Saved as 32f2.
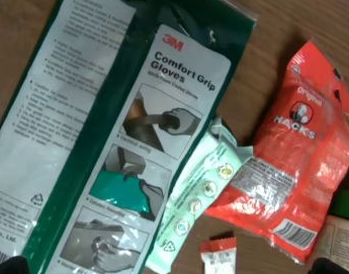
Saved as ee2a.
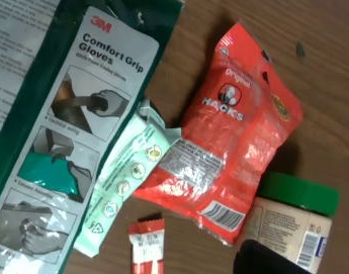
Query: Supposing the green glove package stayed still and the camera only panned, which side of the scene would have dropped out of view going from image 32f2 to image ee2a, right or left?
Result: left
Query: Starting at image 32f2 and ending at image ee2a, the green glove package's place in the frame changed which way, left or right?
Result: left
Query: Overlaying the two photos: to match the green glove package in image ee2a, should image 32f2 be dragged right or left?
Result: left
